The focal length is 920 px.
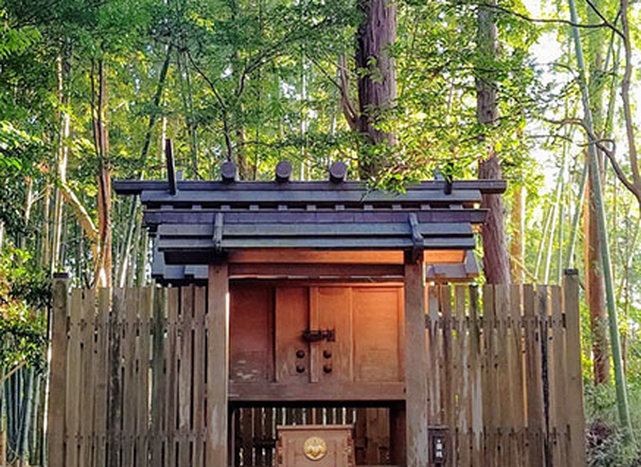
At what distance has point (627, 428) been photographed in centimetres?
1044

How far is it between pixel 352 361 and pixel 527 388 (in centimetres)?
208

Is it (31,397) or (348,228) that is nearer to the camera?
(348,228)

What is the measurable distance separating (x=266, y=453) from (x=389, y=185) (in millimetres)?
4446

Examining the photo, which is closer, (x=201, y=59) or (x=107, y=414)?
(x=107, y=414)

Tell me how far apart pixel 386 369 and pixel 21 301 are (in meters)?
4.38

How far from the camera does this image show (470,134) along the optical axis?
26.8ft

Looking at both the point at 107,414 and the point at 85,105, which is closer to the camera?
the point at 107,414

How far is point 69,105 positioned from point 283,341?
5542 millimetres

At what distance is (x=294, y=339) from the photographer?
9363mm

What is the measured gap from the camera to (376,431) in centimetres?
1086

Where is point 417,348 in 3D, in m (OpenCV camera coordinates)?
(0.82, 0.98, 7.88)

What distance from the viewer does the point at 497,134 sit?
840cm

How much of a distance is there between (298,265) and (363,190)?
3.09 feet

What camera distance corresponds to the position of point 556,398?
304 inches

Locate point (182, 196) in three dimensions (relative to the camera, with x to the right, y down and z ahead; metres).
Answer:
(-1.27, -0.34, 8.49)

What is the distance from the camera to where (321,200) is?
27.8 feet

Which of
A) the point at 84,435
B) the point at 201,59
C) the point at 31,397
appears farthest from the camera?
the point at 201,59

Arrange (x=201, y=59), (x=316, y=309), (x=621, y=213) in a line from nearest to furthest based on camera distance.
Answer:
(x=316, y=309)
(x=201, y=59)
(x=621, y=213)

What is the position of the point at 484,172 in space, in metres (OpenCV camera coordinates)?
(2.34, -0.87, 13.18)

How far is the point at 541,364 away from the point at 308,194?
260 cm

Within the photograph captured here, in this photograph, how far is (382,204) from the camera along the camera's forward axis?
332 inches

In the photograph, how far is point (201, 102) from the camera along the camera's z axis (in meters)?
15.6
